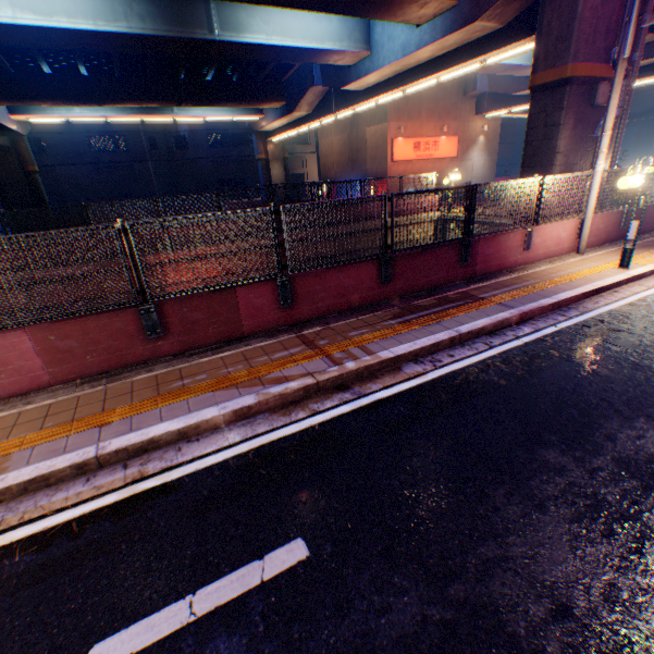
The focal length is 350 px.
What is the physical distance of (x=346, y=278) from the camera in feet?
23.4

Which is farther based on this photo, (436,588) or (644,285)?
(644,285)

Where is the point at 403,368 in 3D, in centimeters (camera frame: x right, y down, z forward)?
(121, 66, 550)

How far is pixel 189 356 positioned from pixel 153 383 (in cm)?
82

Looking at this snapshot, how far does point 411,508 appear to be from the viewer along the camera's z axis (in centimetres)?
322

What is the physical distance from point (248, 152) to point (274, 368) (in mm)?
46981

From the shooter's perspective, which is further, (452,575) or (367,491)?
(367,491)

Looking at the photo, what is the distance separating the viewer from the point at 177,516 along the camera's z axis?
11.0 feet

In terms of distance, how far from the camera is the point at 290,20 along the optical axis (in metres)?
14.8

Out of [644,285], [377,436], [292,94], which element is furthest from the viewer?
[292,94]

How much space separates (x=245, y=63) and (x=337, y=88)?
650 centimetres

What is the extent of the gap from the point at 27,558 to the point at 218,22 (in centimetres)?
1759

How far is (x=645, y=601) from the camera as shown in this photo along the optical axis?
2.40 m

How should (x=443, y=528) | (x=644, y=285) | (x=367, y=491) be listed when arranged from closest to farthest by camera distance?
1. (x=443, y=528)
2. (x=367, y=491)
3. (x=644, y=285)

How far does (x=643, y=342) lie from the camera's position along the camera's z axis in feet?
18.7

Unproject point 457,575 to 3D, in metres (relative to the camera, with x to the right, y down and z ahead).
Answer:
(1.01, 1.92, 2.65)

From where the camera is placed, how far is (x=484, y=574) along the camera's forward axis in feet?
8.68

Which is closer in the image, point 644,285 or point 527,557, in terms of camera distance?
point 527,557

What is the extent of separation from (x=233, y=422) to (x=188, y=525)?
4.74 feet

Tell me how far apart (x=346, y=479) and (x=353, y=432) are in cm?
72

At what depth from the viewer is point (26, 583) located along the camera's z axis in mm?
2861

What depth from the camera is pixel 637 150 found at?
216ft

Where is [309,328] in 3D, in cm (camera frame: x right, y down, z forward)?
(-34, 2, 675)
